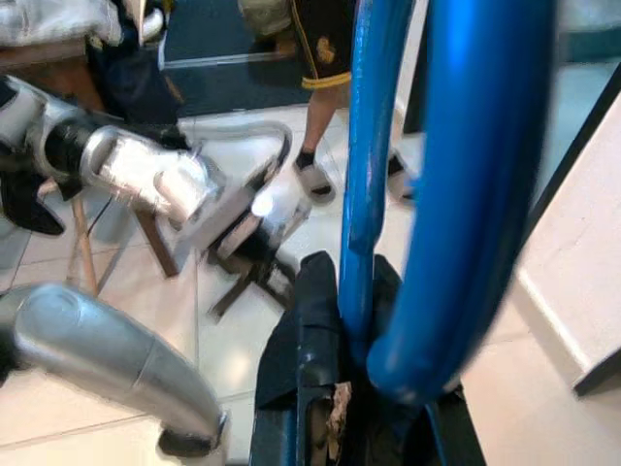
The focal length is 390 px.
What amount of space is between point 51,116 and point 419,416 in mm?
380

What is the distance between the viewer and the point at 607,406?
85.1 centimetres

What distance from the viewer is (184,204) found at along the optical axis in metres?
0.307

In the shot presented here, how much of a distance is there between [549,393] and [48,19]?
133.1cm

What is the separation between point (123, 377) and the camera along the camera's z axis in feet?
1.387

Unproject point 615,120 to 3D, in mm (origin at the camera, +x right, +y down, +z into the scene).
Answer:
(550, -188, 702)

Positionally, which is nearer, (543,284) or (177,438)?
(177,438)

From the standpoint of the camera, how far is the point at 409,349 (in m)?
0.062

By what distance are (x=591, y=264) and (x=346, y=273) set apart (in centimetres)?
93.6

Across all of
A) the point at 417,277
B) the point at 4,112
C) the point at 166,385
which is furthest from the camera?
the point at 166,385

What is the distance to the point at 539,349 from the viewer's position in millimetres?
927

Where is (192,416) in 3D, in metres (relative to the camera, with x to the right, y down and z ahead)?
(-0.154, 0.248, 0.503)

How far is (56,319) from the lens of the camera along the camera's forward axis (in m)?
0.381

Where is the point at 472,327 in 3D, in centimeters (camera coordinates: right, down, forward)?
(2.5, 1.6, 6.1)

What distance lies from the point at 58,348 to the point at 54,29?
2.304ft

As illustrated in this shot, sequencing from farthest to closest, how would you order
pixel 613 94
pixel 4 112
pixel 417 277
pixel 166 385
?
1. pixel 613 94
2. pixel 166 385
3. pixel 4 112
4. pixel 417 277

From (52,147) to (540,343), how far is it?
104.2 cm

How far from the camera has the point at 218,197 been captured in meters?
0.308

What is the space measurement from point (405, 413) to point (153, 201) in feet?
0.974

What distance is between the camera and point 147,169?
322mm

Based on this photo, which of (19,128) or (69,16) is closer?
(19,128)

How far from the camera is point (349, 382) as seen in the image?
0.217 ft
